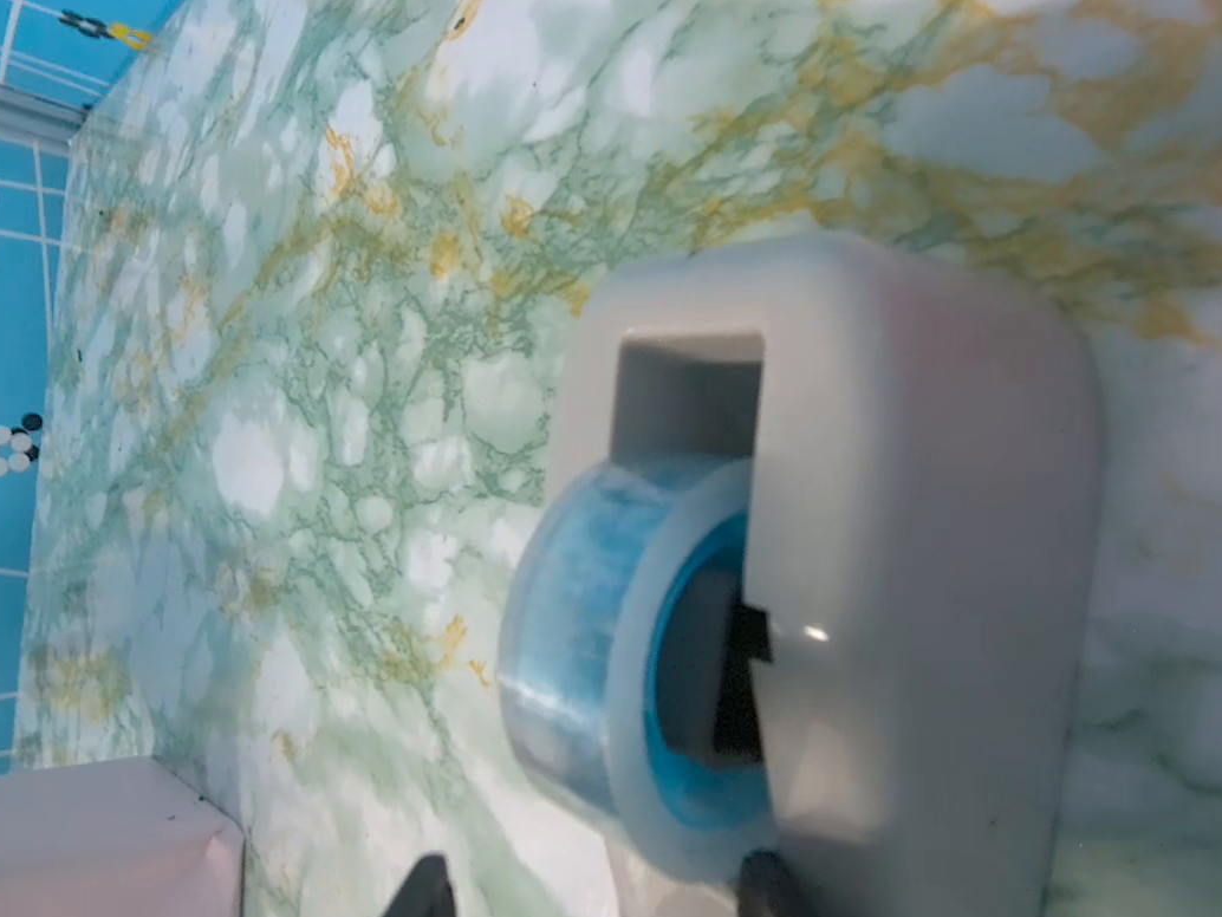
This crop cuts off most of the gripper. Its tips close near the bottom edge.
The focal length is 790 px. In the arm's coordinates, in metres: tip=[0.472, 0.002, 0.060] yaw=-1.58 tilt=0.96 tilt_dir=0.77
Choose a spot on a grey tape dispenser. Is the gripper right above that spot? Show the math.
Grey tape dispenser: at (910, 611)
Going straight down, the gripper lands at: (811, 805)
Gap right in the picture ≈ 0.038 m
Gap up in the picture ≈ 0.032 m
Picture right, in the arm's axes = (cos(yaw), sin(yaw)) = (cos(-1.58), sin(-1.58)) = (-0.009, -1.000)
Picture up, in the arm's axes = (-sin(yaw), cos(yaw)) = (1.000, -0.009)
Move = gap right × picture right + gap up × picture up = 0.038 × (-0.009, -1.000) + 0.032 × (1.000, -0.009) = (0.032, -0.038) m
Goal = tip + move = (0.472, 0.002) + (0.032, -0.038) = (0.504, -0.036) m
Length of the move = √(0.032² + (-0.038)²) = 0.050 m
Lined up (within 0.02 m)? 0.050 ≥ 0.02, so no
